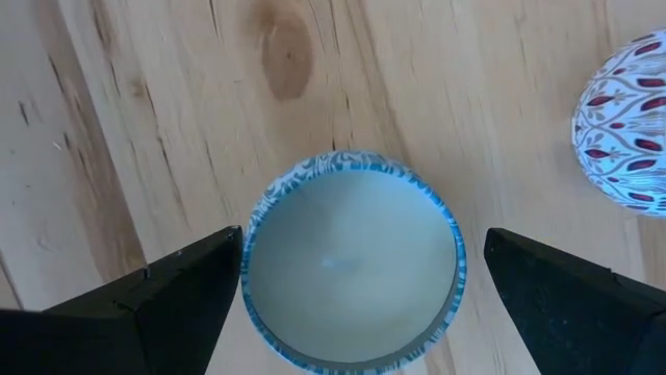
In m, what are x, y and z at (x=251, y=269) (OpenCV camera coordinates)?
(-0.023, 0.021, 0.091)

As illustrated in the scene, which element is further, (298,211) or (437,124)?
(437,124)

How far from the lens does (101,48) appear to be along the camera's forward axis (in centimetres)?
10.8

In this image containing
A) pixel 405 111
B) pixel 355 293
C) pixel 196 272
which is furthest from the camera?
pixel 405 111

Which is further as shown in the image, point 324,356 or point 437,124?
point 437,124

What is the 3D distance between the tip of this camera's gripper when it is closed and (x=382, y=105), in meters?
0.050

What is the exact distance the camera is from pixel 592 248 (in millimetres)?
131

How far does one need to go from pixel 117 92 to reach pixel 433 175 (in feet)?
0.367

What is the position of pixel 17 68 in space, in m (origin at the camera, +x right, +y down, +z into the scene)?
(-0.102, -0.039, 0.107)

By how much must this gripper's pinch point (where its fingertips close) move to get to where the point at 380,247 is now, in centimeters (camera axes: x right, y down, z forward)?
(0.3, -0.3, -1.2)

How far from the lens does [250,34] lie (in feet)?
0.367

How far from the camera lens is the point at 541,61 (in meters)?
0.121

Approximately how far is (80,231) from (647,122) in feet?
0.583

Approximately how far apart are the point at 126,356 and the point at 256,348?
74 millimetres

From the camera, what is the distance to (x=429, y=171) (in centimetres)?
12.2

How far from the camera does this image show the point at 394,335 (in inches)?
3.80

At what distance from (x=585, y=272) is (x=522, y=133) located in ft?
0.213

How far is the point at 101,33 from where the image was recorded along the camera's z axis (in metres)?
0.108

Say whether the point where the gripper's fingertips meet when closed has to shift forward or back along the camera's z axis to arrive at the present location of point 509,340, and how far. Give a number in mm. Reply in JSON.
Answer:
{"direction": "forward", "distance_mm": 24}

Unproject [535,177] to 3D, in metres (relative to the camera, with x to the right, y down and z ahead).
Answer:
(0.075, -0.005, 0.126)

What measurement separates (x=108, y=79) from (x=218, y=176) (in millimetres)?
47

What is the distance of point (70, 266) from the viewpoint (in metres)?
0.115

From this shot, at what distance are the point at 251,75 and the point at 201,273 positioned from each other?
0.220ft

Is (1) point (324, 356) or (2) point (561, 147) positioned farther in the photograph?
(2) point (561, 147)

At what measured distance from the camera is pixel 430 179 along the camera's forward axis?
12.3 centimetres

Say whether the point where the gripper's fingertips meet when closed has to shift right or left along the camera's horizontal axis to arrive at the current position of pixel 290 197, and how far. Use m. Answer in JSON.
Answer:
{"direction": "left", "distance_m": 0.022}

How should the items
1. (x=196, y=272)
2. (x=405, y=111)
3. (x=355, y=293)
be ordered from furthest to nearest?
(x=405, y=111) > (x=355, y=293) > (x=196, y=272)
